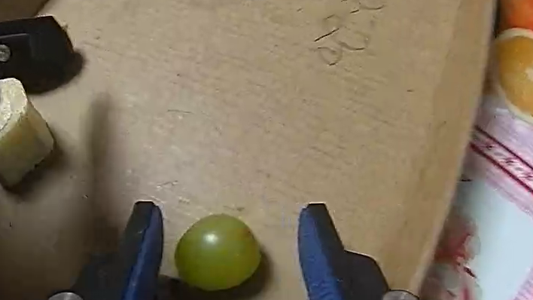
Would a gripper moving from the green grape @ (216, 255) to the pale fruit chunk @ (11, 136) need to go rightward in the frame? no
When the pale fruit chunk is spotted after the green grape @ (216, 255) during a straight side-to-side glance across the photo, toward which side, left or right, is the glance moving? left
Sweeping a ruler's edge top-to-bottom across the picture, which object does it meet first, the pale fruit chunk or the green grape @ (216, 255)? the pale fruit chunk
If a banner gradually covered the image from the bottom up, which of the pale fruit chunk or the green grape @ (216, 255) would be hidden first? the green grape
